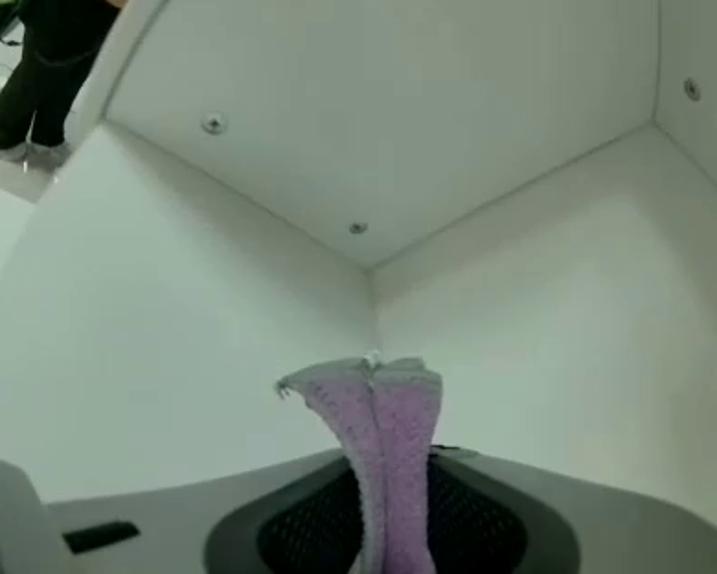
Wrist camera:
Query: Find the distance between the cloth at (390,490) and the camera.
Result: Approx. 0.081 m.
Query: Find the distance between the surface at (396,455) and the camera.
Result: Approx. 0.088 m.
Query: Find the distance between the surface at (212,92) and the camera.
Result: Approx. 0.126 m.
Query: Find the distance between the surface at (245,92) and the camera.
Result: Approx. 0.130 m.
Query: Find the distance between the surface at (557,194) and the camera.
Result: Approx. 0.186 m.
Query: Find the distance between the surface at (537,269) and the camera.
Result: Approx. 0.180 m.
